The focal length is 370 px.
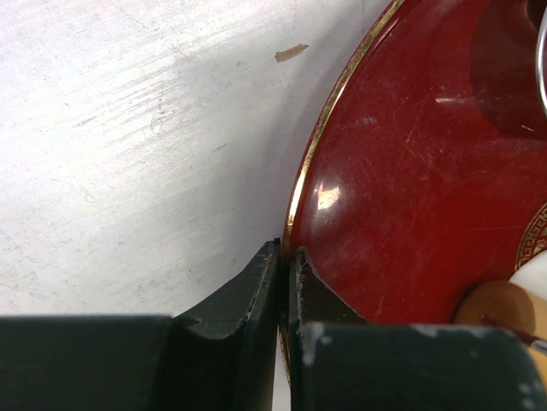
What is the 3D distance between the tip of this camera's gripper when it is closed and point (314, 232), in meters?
0.014

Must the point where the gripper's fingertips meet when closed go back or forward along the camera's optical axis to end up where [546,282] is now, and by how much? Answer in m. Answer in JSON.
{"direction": "forward", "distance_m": 0.024}

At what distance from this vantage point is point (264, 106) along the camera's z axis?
137mm

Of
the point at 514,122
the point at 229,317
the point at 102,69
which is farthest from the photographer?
the point at 514,122

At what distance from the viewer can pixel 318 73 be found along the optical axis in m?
0.136

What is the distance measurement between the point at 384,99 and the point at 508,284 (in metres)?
0.108

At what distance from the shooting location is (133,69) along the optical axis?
0.129 meters

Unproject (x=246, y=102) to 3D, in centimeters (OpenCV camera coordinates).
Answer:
(-1.0, -3.7, 13.6)

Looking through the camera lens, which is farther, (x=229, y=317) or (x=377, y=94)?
(x=377, y=94)

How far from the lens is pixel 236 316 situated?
7.8 cm

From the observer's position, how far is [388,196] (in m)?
0.151

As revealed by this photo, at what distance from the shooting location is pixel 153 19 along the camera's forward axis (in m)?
0.125

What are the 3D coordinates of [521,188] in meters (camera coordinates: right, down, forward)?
(0.113, -0.008, 0.159)

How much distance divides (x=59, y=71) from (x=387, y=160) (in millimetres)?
121

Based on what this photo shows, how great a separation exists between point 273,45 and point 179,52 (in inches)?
1.28

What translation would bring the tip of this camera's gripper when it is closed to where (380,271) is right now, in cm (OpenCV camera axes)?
(4.3, 1.0, 1.2)

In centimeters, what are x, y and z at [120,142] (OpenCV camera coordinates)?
(-5.4, -2.2, 13.5)

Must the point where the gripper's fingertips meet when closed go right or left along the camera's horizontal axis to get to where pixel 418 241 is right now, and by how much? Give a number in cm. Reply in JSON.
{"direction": "right", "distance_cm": 5.9}

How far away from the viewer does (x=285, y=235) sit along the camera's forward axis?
137mm

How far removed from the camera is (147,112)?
0.133 metres

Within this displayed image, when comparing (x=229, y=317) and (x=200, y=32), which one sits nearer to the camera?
(x=229, y=317)

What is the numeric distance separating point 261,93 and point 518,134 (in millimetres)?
111

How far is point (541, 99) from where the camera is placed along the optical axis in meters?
0.145

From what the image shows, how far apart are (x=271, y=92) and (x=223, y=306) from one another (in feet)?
0.272

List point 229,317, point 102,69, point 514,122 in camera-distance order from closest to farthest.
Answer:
1. point 229,317
2. point 102,69
3. point 514,122

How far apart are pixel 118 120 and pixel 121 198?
0.092 feet

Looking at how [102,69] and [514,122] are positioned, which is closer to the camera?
[102,69]
